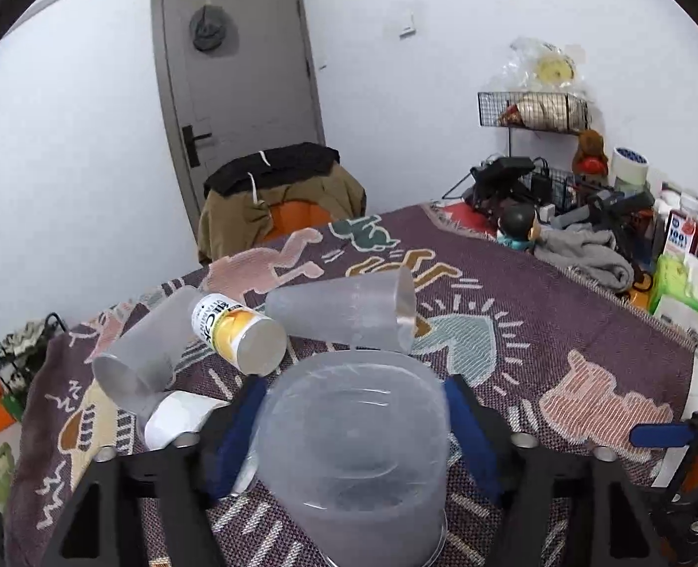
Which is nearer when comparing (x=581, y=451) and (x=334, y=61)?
(x=581, y=451)

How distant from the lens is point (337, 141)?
5.245 feet

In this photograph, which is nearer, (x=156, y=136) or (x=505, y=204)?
(x=505, y=204)

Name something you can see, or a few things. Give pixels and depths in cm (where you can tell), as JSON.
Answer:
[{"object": "patterned cloth", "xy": [574, 350], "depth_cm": 24.4}, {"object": "frosted clear plastic cup", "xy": [356, 454]}, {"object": "white paper roll", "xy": [177, 417], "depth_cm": 17.8}, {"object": "draped chair", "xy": [282, 196], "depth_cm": 104.2}]

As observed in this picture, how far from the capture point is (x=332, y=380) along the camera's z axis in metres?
0.088

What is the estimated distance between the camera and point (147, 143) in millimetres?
1207

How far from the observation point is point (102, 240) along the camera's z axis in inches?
49.14

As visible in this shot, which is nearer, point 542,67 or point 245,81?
point 542,67

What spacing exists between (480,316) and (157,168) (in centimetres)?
163.9

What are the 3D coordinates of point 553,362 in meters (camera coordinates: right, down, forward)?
(0.196, 0.074, 0.239)

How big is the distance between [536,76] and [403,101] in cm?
63.7

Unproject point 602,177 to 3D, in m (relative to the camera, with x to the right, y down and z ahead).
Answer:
(0.569, -0.250, 0.483)

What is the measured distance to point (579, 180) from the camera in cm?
53.8

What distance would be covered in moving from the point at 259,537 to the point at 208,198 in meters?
1.010

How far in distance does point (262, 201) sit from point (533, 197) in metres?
0.839

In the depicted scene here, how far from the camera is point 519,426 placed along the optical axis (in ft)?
0.624

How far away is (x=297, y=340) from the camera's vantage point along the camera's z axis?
1.109 ft

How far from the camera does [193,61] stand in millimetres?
1129
